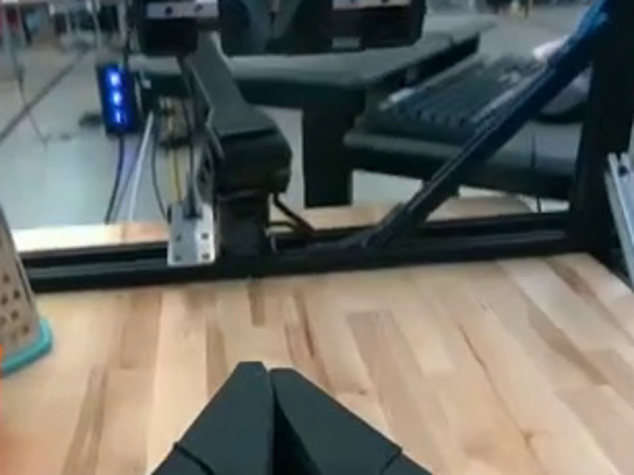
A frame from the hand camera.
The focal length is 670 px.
Q: Roughly how far is pixel (83,203) from pixel (228,345) in the actual scene?
A: 2603 millimetres B: 1312 millimetres C: 661 millimetres
A: A
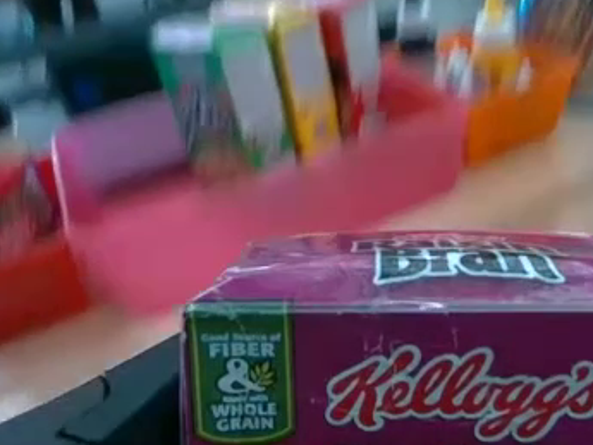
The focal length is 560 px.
Q: Roughly how far is the box at (468,392) from pixel (95,69) in the actual scene?
A: 3119 millimetres B: 698 millimetres C: 1894 millimetres D: 1150 millimetres
A: A
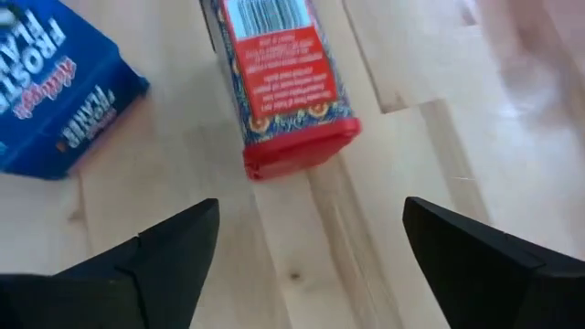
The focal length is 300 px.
Q: Roughly how far is the small red-ended carton at (278,74) from pixel (17,90) in the actual scene?
A: 163 millimetres B: 233 millimetres C: 332 millimetres D: 114 millimetres
A: D
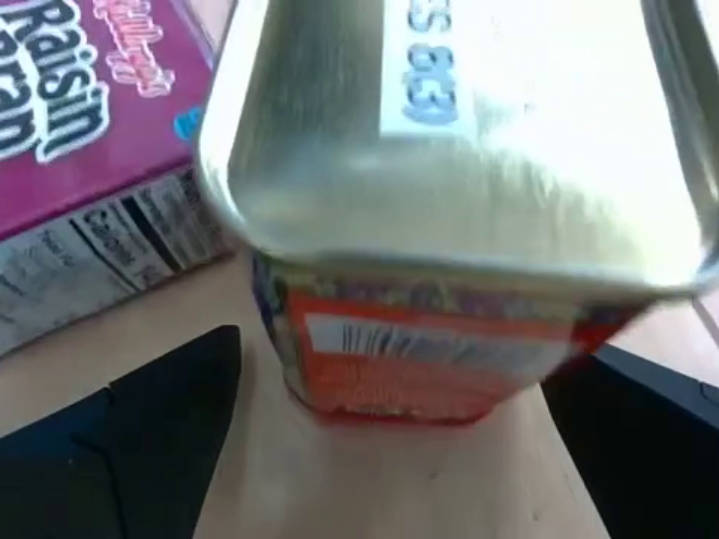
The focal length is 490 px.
Q: Roughly how far is pixel (638,107) from the tin at (478,195) in the actual scene?
A: 21 millimetres B: 10 millimetres
A: A
